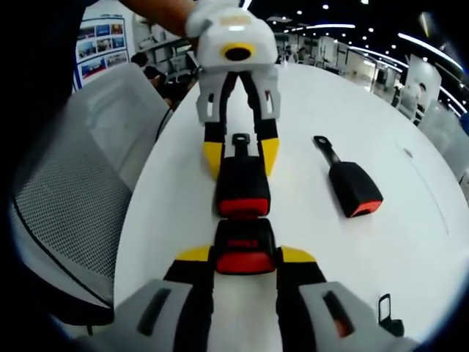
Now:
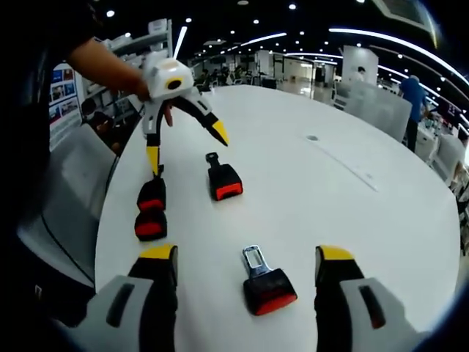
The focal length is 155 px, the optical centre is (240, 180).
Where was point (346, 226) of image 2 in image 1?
out of view
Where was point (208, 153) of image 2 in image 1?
[317, 135]
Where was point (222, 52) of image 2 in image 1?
[286, 31]
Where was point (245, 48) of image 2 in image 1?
[310, 31]
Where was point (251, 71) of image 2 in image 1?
[315, 55]
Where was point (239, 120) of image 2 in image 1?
[333, 103]
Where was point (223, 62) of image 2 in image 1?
[286, 41]
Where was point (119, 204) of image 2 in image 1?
[169, 181]
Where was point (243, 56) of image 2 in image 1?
[307, 38]
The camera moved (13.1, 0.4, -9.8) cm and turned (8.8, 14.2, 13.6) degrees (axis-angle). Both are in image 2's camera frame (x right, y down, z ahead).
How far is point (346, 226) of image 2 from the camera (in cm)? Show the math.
Match in image 1: out of view, so can't triangulate
Estimated depth ~ 20.4 cm
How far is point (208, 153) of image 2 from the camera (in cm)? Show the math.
Match in image 1: (317, 135)
Lens distortion: too large to triangulate
Estimated depth ~ 37.2 cm
